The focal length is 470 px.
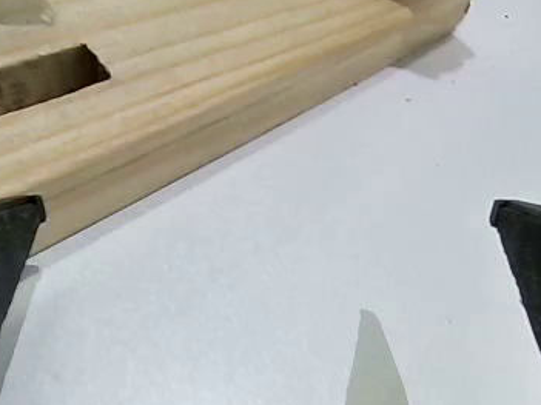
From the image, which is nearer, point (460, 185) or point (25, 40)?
point (25, 40)

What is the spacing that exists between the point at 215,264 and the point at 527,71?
0.587ft

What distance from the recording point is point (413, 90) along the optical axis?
0.601ft

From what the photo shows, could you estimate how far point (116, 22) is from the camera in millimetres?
127

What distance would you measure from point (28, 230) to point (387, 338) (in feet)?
0.292

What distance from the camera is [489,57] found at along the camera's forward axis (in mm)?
211

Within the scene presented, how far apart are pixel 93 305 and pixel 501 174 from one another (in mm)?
143

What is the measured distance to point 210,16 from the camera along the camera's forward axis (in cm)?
13.8

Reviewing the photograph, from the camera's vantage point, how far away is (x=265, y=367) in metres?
0.112

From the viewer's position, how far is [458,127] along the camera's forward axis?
178 mm

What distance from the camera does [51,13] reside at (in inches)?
4.81

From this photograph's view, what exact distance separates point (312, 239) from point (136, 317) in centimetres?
5.1

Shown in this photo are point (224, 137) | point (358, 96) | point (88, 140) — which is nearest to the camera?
point (88, 140)

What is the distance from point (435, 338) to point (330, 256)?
0.035 m

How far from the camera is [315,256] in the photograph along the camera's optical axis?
0.428ft

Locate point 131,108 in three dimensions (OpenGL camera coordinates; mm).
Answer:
(-34, 23, -112)

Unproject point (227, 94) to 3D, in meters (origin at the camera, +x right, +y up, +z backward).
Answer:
(-0.012, 0.029, -0.123)

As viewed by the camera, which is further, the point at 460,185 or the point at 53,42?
the point at 460,185

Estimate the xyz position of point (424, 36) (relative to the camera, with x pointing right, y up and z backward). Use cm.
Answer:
(6.5, 7.0, -19.3)

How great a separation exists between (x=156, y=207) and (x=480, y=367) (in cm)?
9.6

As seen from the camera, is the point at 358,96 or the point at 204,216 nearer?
the point at 204,216

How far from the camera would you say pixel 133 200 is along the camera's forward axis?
4.85 inches

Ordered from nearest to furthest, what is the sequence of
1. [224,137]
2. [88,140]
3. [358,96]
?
[88,140], [224,137], [358,96]
